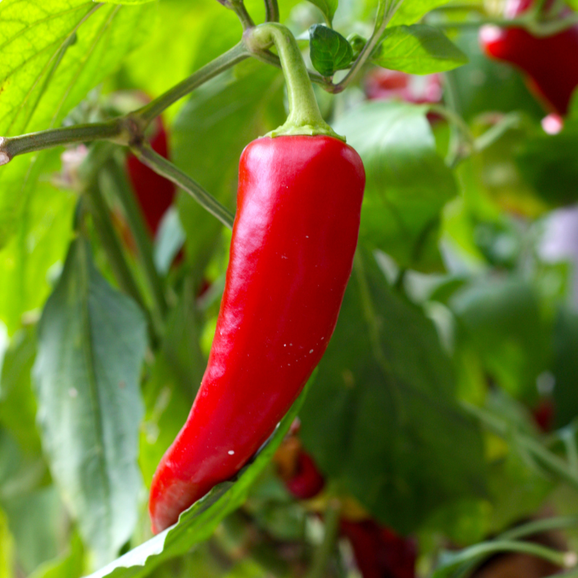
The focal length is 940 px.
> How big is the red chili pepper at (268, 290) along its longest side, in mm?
94 millimetres
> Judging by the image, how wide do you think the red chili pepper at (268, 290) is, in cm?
2.1 centimetres
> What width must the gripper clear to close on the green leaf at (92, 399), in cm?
2.6 centimetres
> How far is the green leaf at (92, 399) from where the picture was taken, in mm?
248 millimetres
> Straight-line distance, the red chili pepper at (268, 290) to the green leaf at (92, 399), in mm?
91 millimetres
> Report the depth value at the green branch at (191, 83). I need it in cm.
19.6 centimetres
